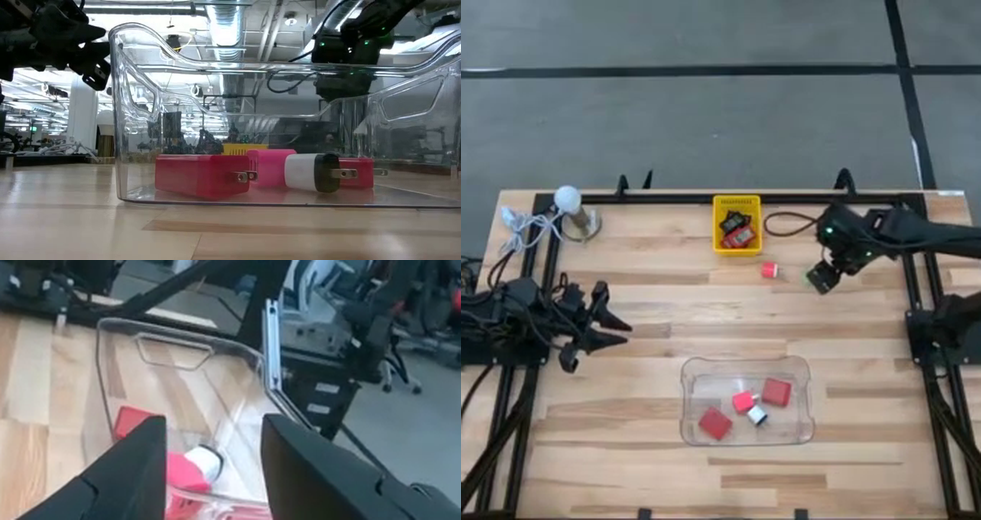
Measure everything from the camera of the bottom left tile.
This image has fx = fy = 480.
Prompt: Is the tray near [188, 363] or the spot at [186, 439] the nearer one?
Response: the spot at [186, 439]

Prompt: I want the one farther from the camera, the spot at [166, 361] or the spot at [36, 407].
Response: the spot at [166, 361]

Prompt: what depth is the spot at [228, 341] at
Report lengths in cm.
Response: approximately 83 centimeters

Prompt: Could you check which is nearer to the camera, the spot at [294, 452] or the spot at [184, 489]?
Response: the spot at [294, 452]

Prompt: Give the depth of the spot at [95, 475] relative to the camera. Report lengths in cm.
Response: approximately 7 centimeters

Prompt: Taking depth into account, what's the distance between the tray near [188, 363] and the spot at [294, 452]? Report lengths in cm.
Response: approximately 65 centimeters

